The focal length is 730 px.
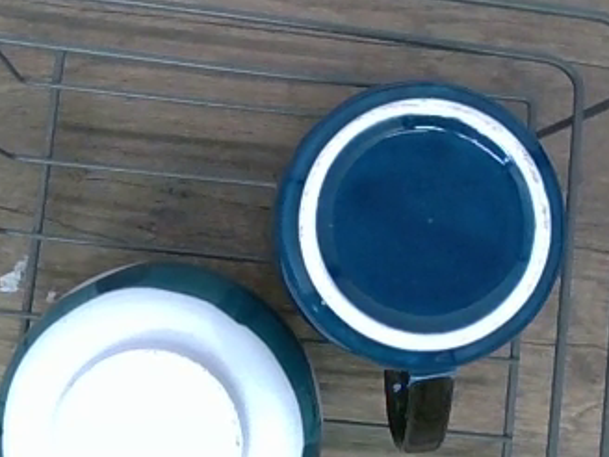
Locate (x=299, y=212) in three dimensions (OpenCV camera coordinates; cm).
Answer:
(-0.1, -0.4, 19.8)

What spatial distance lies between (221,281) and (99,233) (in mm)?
82

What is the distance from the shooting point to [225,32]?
31.1 centimetres

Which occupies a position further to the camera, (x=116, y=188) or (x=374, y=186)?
(x=116, y=188)

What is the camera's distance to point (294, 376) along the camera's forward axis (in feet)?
0.77

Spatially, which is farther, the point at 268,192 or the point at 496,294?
the point at 268,192

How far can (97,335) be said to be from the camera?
0.717ft

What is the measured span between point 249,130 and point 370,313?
13.5 cm

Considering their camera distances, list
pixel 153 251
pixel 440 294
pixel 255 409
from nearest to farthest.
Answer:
pixel 440 294
pixel 255 409
pixel 153 251

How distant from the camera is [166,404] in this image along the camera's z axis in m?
0.21

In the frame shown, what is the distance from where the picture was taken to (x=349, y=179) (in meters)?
0.20

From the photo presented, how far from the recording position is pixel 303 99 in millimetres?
311

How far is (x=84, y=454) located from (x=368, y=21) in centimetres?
21.1

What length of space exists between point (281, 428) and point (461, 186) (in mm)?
93

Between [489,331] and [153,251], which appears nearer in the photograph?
[489,331]

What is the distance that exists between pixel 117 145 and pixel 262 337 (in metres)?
0.12

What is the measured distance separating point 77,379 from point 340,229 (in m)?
0.09

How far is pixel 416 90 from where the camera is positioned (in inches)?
8.03

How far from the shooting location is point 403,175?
7.95 inches

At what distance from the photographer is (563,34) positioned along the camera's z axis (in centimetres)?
32.3

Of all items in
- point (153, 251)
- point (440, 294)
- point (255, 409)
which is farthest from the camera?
point (153, 251)

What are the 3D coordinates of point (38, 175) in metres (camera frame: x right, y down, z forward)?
(-0.111, -0.022, 0.300)

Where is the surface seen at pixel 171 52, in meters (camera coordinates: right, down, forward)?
(-0.057, -0.075, 0.308)
